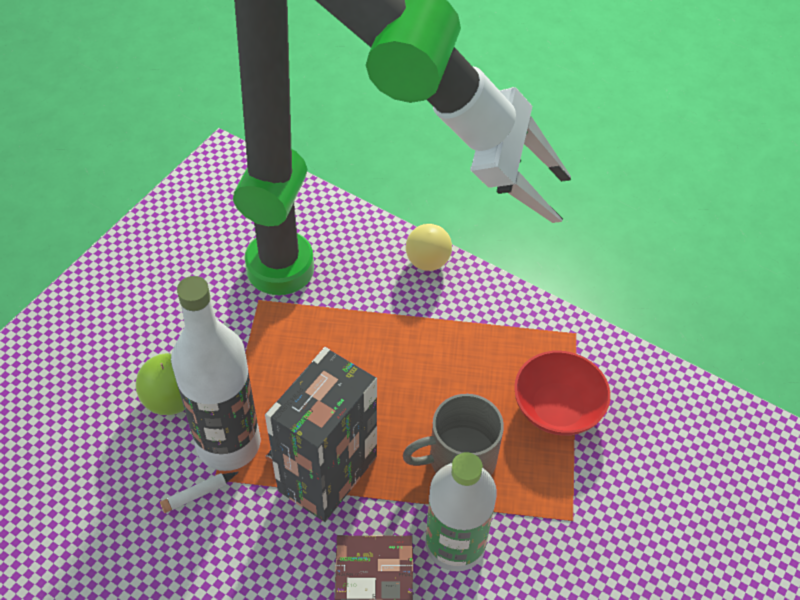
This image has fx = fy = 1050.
Operator: camera to the marker at (196,491) distance pls
Measure in feet. No need to be exact.
Robot: 4 ft or so.
Operator: Between the bottle at (460,513) and the bowl at (562,392), which is at greater depth?
Robot: That would be the bowl.
Operator: I want to know how far the point at (39,575) is from the camera. Measure in feet. No need to be exact.
Robot: It's roughly 4 ft from the lens.
Operator: Can you tell me which is farther away, the point at (523,208) or the ball at (428,247)?
Robot: That would be the point at (523,208).
Operator: Identify the one closer to the camera: the point at (81,51) or the point at (372,381).
Robot: It looks like the point at (372,381) is nearer.
Operator: Which of the point at (217,421) and the point at (42,110) is at the front, depth-wise?
Robot: It's the point at (217,421).
